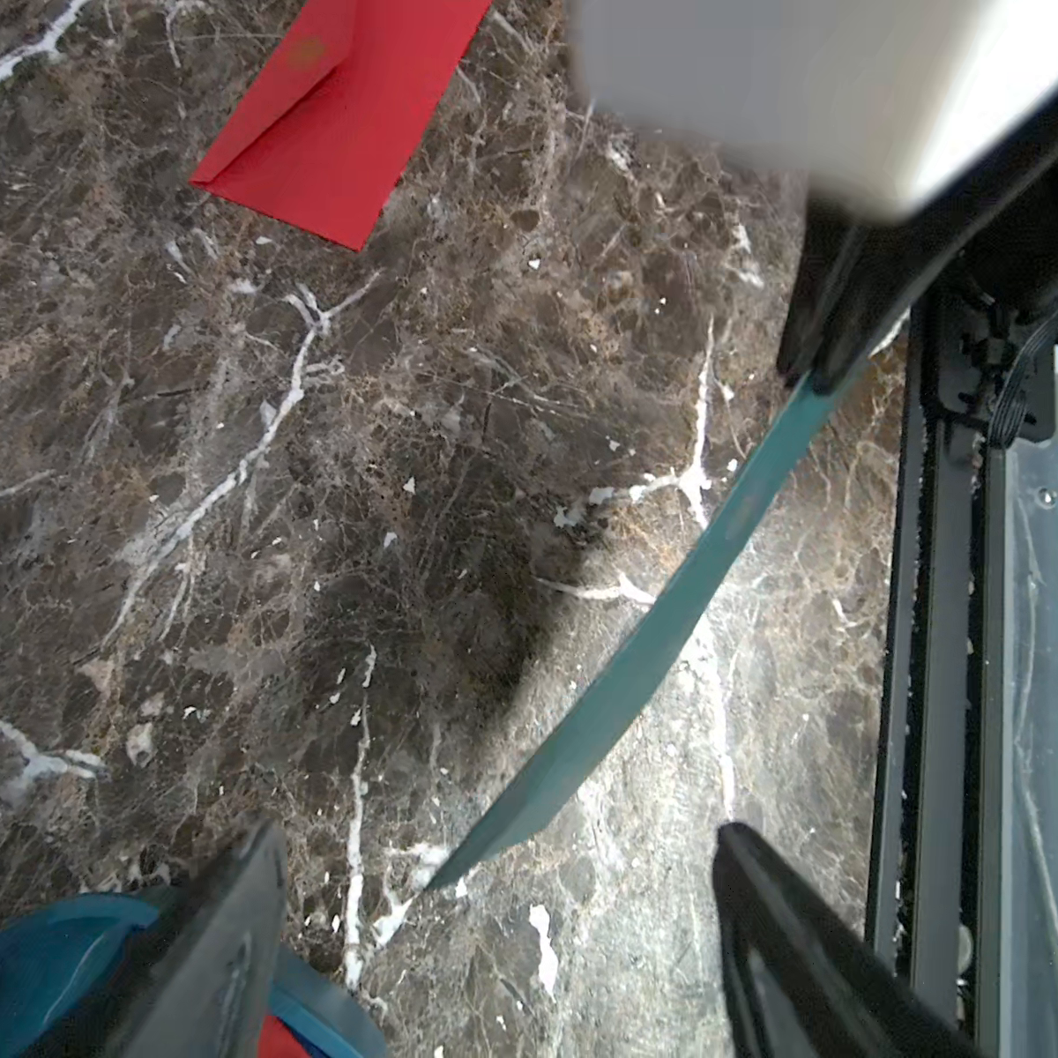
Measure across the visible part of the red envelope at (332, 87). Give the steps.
Physical size ≈ 11.0 cm
Edges: (272, 55), (421, 135)
Size in the image = √((421 − 272)² + (135 − 55)²) = 169 px
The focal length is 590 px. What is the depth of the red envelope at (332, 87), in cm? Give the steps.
Depth = focal length × physical size ÷ size in the image = 590 × 11.0 ÷ 169 = 38.4 cm
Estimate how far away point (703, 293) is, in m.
0.358
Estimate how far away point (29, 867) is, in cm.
24.6
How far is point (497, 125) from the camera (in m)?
0.382
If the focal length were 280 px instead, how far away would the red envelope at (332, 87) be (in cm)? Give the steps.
Depth = focal length × physical size ÷ size in the image = 280 × 11.0 ÷ 169 = 18.2 cm
